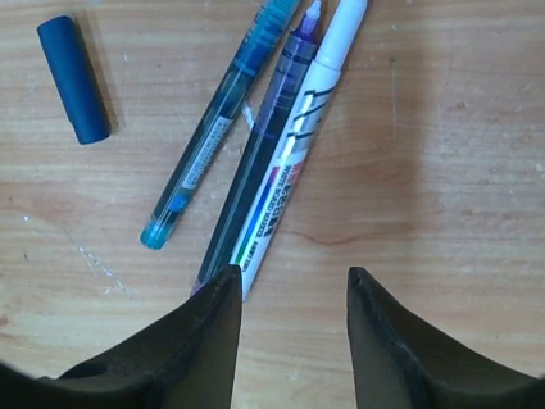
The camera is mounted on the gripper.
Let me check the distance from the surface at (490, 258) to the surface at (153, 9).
14.3 centimetres
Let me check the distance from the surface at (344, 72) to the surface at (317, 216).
5.1 centimetres
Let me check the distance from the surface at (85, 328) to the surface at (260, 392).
8.2 centimetres
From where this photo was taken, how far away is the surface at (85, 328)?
22.1 centimetres
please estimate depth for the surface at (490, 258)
17.3 centimetres
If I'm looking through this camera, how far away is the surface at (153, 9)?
16.7 centimetres
